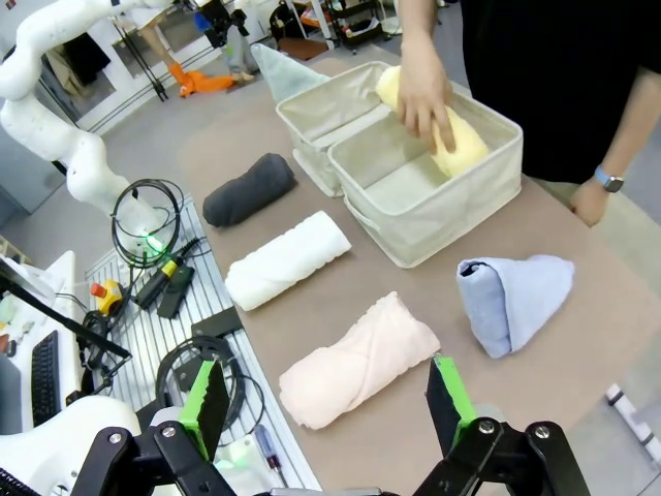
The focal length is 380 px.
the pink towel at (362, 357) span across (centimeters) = 8.8
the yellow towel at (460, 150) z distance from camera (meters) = 0.565
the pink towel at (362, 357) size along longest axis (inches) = 8.3
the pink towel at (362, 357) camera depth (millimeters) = 471
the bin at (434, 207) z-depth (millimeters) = 524
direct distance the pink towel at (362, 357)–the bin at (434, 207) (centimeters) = 23.4
